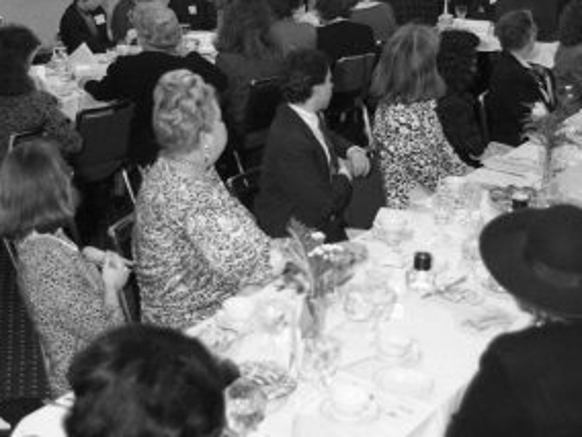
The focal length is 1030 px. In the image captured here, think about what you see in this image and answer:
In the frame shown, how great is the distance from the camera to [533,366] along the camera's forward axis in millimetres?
2452

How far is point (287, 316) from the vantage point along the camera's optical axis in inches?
124

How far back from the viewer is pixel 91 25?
7297 millimetres

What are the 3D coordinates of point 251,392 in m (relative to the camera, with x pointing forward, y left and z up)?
(2.74, 0.11, -0.45)

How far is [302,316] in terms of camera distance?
9.64ft

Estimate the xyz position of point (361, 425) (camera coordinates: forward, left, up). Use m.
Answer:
(2.72, -0.18, -0.53)

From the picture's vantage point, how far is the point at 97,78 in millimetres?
6248

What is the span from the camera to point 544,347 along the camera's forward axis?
2458mm

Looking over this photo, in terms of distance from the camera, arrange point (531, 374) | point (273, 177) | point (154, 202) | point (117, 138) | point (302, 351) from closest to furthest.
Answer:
1. point (531, 374)
2. point (302, 351)
3. point (154, 202)
4. point (273, 177)
5. point (117, 138)

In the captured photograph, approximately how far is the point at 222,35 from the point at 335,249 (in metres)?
2.72

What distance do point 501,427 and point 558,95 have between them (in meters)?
3.90

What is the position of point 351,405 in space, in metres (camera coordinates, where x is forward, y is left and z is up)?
(2.74, -0.16, -0.48)

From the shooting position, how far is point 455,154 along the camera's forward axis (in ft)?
16.2

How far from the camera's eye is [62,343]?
318 cm

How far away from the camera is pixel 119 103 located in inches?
211

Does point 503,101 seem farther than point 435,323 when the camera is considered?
Yes

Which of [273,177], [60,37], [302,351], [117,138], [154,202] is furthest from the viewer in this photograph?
[60,37]

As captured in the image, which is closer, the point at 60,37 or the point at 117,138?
the point at 117,138

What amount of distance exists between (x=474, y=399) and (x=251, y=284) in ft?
3.88

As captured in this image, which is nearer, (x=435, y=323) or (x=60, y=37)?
(x=435, y=323)

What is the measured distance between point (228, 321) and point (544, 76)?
332 centimetres

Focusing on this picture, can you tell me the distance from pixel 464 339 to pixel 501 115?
8.61 feet

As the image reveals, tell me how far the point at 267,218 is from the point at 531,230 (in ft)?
6.41
